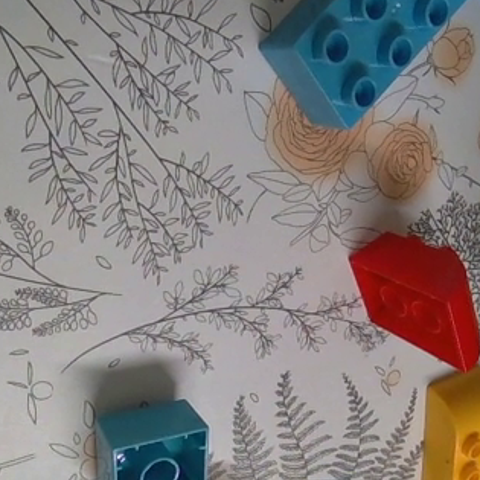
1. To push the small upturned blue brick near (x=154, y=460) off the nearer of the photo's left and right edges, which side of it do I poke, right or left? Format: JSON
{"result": "right"}
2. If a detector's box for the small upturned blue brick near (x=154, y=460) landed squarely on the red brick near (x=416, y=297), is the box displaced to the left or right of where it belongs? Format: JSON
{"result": "right"}
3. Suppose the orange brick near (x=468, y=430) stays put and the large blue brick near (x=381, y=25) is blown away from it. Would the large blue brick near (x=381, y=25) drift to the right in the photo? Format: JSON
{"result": "no"}
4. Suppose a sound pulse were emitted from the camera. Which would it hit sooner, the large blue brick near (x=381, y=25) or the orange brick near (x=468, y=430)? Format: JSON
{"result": "the large blue brick"}
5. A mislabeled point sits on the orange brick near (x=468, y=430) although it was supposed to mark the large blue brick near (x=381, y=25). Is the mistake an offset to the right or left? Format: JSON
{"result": "right"}
